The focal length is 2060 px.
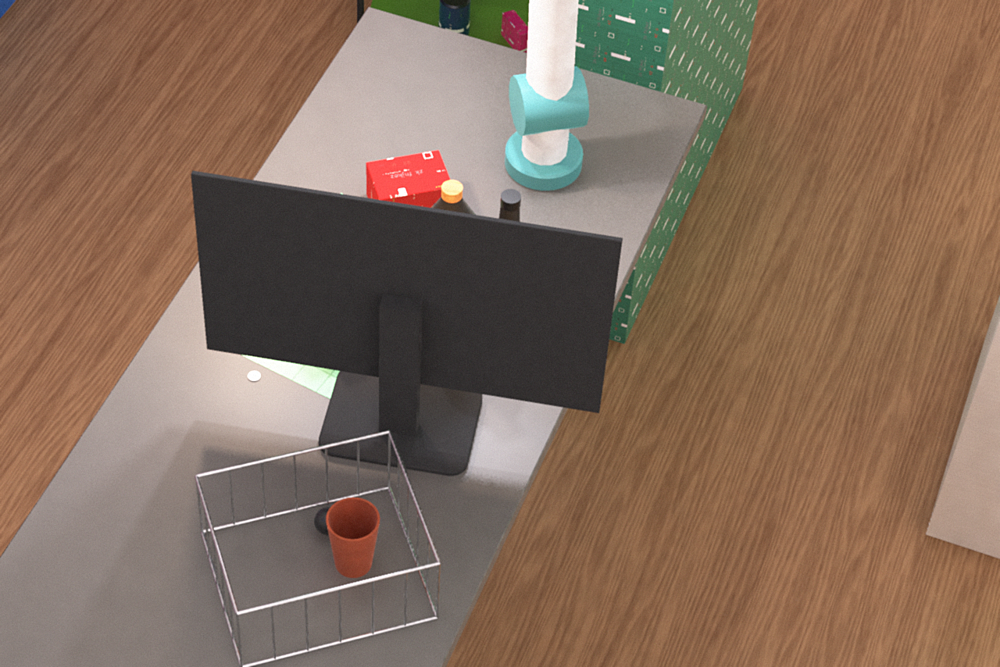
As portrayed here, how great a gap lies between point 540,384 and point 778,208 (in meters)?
1.87

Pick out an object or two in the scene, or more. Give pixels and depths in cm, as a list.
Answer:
- cup (353, 535): 285.3 cm

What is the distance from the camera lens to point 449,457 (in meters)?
2.98

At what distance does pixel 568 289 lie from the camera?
2746 mm

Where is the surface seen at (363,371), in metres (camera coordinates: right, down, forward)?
(-0.195, 0.054, 2.947)

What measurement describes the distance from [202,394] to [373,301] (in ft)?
1.19

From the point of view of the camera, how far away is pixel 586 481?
4.12 metres

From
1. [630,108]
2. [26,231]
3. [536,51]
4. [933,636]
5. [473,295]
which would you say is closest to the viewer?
[473,295]

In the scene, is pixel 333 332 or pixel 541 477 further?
pixel 541 477

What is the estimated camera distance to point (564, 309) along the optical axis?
9.110 feet

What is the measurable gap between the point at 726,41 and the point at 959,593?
1274 millimetres

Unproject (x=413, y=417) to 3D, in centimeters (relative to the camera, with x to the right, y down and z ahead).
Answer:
(-12.4, 12.1, 296.4)

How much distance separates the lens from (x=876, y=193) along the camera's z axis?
15.409 ft

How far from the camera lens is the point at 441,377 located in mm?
2928

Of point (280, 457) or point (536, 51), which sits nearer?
point (280, 457)

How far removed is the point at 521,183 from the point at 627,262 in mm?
233

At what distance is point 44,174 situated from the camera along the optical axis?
4.61 meters

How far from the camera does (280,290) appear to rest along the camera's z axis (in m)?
2.85
